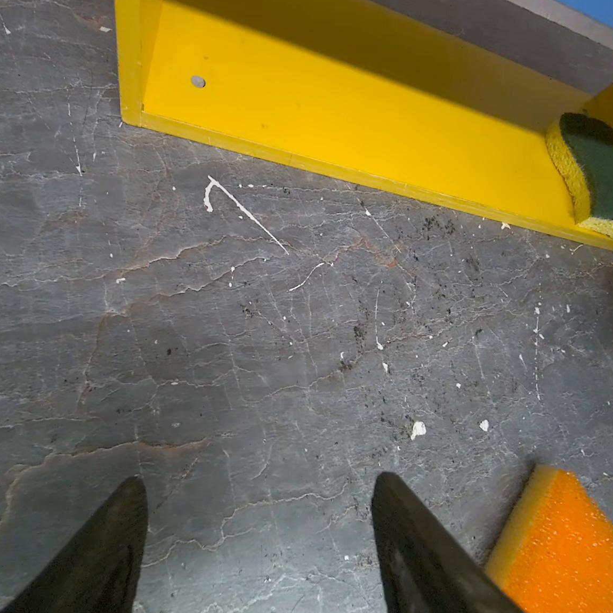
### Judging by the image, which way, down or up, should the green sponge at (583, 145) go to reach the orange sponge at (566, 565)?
down

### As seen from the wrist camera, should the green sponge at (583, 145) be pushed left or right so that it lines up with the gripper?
left

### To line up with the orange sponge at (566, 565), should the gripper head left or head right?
right

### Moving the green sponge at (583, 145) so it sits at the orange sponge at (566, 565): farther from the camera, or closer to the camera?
closer

